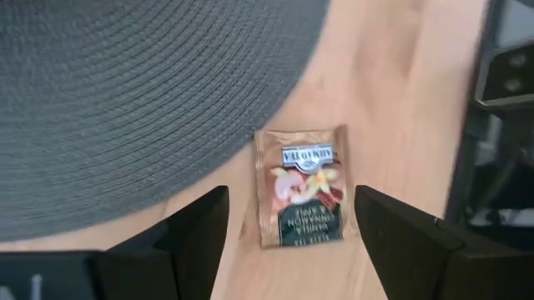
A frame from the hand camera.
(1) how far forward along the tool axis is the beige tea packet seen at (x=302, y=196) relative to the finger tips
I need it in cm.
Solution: About 5.6 cm
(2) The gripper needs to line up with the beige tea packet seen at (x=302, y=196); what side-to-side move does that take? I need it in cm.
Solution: Right 1.1 cm
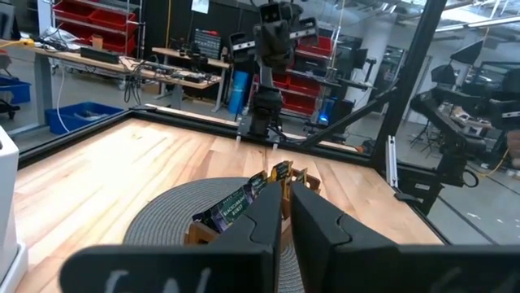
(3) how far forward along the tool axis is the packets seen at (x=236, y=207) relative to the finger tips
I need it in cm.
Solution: About 15.3 cm
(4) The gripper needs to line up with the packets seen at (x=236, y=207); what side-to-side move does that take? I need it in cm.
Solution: Left 3.9 cm
